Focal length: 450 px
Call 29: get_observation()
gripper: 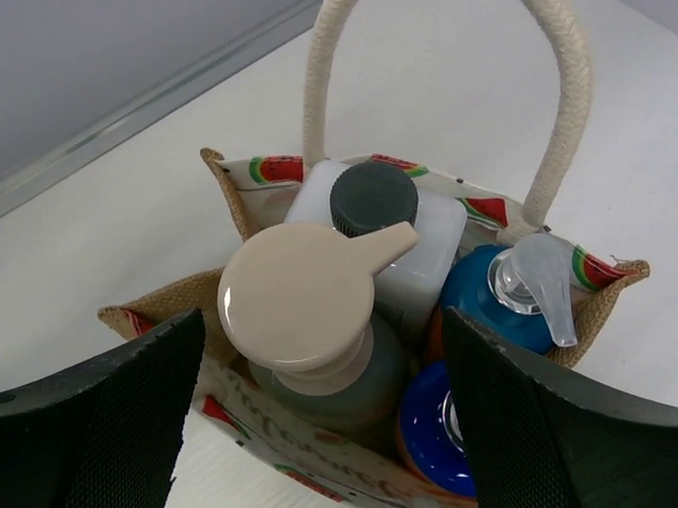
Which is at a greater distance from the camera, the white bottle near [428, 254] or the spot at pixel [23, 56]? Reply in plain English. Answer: The farther one is the spot at pixel [23, 56].
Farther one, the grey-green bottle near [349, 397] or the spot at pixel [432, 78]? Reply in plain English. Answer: The spot at pixel [432, 78] is deeper.
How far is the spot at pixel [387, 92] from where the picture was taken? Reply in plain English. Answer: It's roughly 17.2 inches from the lens.
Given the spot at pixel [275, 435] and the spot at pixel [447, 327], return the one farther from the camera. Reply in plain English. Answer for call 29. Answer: The more distant is the spot at pixel [275, 435].
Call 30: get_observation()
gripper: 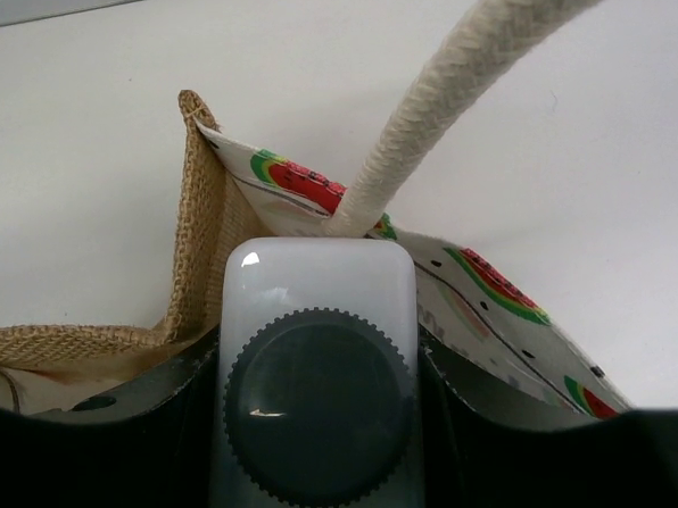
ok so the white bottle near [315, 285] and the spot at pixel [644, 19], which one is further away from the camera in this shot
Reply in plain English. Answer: The spot at pixel [644, 19] is farther.
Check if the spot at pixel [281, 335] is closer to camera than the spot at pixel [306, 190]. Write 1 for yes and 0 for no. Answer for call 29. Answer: 1
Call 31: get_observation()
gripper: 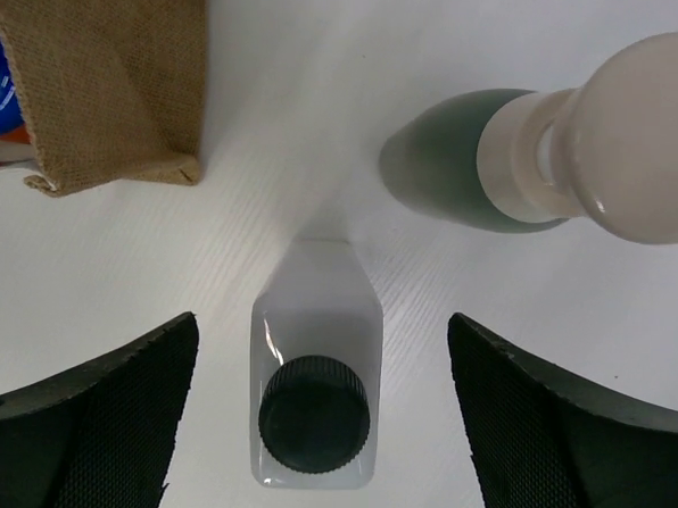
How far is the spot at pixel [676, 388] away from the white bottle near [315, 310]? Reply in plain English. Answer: It comes to 13.3 inches.
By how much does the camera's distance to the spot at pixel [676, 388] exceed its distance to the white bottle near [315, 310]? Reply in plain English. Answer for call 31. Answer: Approximately 7.5 inches.
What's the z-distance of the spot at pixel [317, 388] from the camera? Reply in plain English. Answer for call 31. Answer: I'd estimate 5.3 inches.
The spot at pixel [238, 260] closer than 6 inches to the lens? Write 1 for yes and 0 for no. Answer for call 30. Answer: 1
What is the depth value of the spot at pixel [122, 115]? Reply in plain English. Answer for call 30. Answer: Somewhere near 11.3 inches.
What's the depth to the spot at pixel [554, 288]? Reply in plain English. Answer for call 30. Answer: Its depth is about 10.9 inches.
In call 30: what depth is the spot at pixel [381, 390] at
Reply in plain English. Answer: Looks like 3.3 inches.
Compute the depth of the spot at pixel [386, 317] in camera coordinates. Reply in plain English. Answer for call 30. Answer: Maybe 4.0 inches.
